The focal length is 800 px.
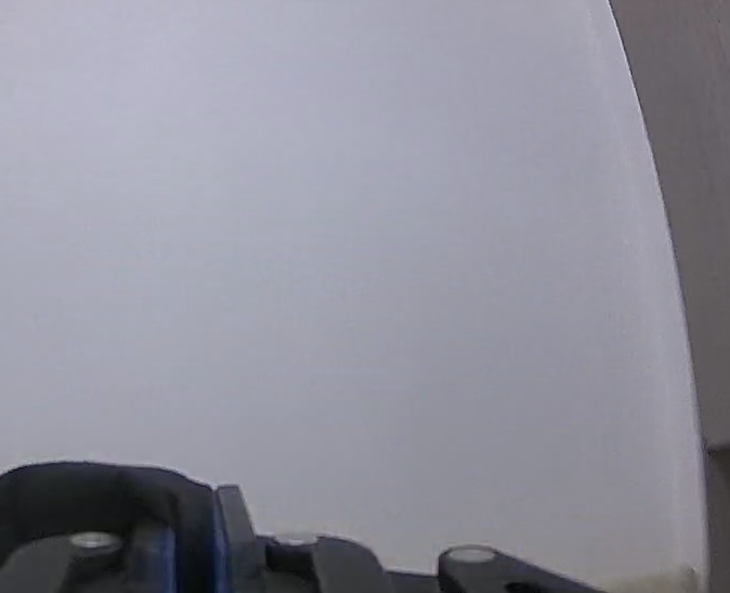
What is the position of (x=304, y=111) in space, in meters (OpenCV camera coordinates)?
(-0.112, -0.367, 1.565)

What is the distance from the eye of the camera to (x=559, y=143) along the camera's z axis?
160.8cm

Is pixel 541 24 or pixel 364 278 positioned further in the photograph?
pixel 541 24

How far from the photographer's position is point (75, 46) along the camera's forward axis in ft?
5.058

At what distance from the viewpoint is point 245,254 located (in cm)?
148.1

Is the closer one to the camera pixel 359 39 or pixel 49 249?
pixel 49 249

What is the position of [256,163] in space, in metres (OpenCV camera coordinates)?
(-0.207, -0.258, 1.530)

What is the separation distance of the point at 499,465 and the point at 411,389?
0.216 metres

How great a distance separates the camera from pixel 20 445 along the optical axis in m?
1.342

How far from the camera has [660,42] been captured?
146.2 centimetres

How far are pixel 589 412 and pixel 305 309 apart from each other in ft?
1.885

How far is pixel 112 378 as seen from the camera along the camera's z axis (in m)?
1.394

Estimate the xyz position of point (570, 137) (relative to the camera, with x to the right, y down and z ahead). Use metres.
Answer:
(0.437, -0.324, 1.616)

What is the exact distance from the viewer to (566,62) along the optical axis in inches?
65.41

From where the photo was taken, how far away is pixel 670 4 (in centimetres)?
139.4

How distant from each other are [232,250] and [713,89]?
93.8cm

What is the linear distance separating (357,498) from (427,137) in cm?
70.6

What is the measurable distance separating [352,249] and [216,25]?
0.557 metres

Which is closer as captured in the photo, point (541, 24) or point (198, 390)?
point (198, 390)

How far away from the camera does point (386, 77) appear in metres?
1.601

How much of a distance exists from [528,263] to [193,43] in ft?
2.640
